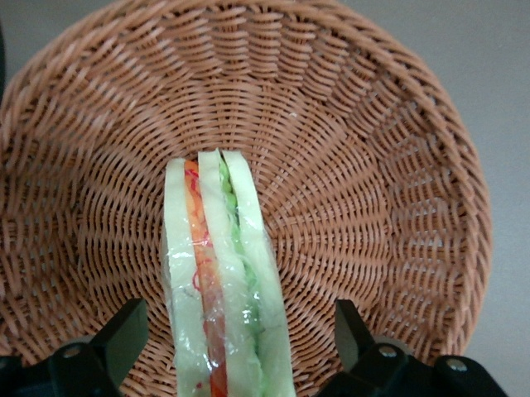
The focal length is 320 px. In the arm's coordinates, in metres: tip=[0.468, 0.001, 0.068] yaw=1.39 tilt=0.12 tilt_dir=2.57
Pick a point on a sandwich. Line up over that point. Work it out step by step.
Sandwich: at (221, 280)
Where the gripper would land: (243, 305)
Error right in the image ≈ -0.009 m
Error up in the image ≈ 0.019 m
Image right, in the arm's axes = (cos(yaw), sin(yaw)) = (cos(1.39), sin(1.39)) = (0.180, 0.984)
Image up, in the arm's axes = (-sin(yaw), cos(yaw)) = (-0.984, 0.180)
Move = error right * image right + error up * image up = -0.009 * (0.180, 0.984) + 0.019 * (-0.984, 0.180) = (-0.020, -0.005) m
New position = tip + move = (0.468, 0.001) + (-0.020, -0.005) = (0.448, -0.004) m
Length of the move = sqrt((-0.020)^2 + (-0.005)^2) = 0.021 m
Lined up to begin with (within 0.02 m)? 0.021 >= 0.02, so no
